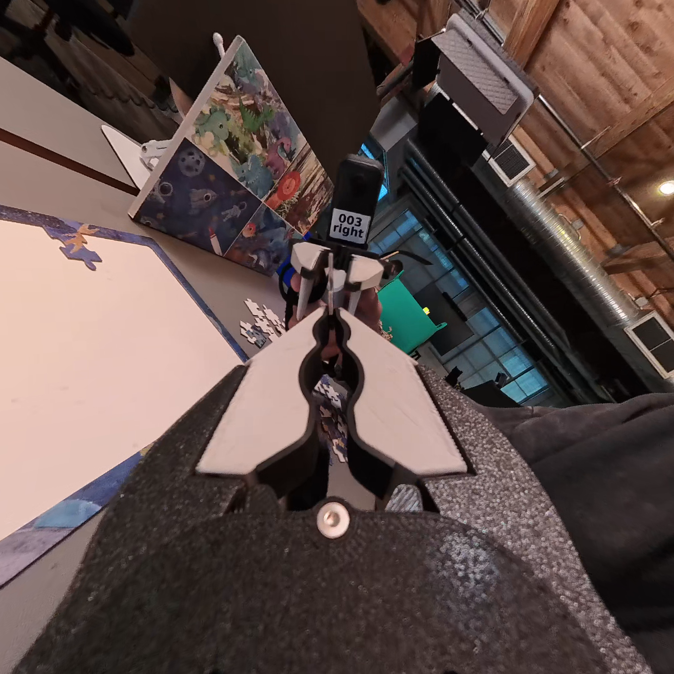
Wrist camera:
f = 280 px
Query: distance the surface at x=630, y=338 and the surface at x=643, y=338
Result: 12 cm
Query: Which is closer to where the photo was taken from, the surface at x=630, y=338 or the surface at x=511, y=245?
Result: the surface at x=630, y=338
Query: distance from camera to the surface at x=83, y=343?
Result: 19 cm
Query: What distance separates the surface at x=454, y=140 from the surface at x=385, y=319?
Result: 91 cm
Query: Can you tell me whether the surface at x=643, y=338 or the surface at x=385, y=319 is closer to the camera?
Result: the surface at x=385, y=319
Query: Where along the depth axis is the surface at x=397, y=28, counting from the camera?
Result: 381 cm
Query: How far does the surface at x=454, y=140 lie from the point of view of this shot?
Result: 88 cm
